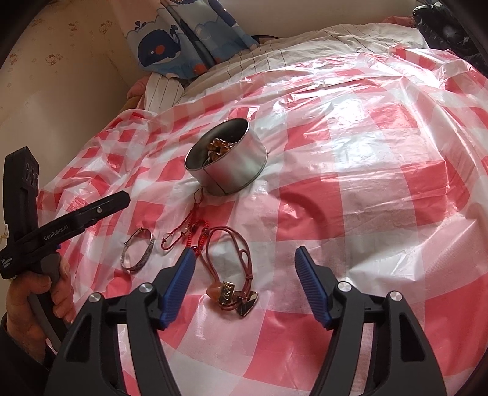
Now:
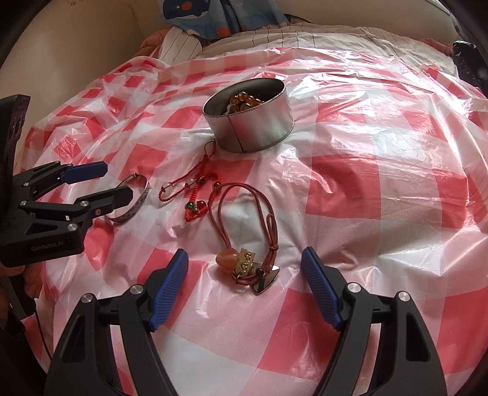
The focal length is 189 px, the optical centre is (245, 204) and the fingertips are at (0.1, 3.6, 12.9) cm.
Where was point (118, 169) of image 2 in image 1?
[126, 226]
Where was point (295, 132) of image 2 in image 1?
[268, 166]
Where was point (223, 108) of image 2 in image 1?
[205, 155]
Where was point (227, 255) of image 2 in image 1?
[214, 287]
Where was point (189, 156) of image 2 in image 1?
[182, 207]
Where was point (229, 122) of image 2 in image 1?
[206, 173]
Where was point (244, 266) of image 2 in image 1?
[226, 295]
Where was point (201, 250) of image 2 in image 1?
[197, 286]
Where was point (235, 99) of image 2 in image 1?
[211, 146]
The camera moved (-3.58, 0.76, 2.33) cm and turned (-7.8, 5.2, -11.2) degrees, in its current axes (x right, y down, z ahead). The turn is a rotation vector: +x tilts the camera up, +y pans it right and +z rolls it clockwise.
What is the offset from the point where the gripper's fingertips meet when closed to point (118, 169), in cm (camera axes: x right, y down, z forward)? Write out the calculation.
Match in image 1: (126, 226)
Lens distortion: noticeable, but triangulation still works here
Without the rotation = (126, 226) rotated by (7.8, -5.2, 11.2) degrees = (101, 174)
Shift in x = 101 - 118 = -17 px
Pixels from centre = 101 - 245 = -144 px
Depth = (focal length × move right - pixels from centre × move ahead) / shift = (189 × (-3.58) - (-144) × 2.33) / (-17) = (-676.62 - (-335.52)) / (-17) = -341.1 / (-17) = 20.1 cm
Right of the camera ≈ -16.4 cm
Down from the camera ≈ -4.5 cm
Offset = (right, down, depth) - fingertips = (-16.4, -4.5, 20.1) - (0.1, 3.6, 12.9) = (-16.5, -8.1, 7.2) cm
Between the fingers? no
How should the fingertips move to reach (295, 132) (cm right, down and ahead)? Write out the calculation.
Match in image 1: (268, 166)
Lens distortion: too large to triangulate
Estimated depth ≈ 18.0 cm
Right of the camera ≈ 5.2 cm
Down from the camera ≈ -7.4 cm
Offset = (right, down, depth) - fingertips = (5.2, -7.4, 18.0) - (0.1, 3.6, 12.9) = (5.1, -11.0, 5.1) cm
Between the fingers? no
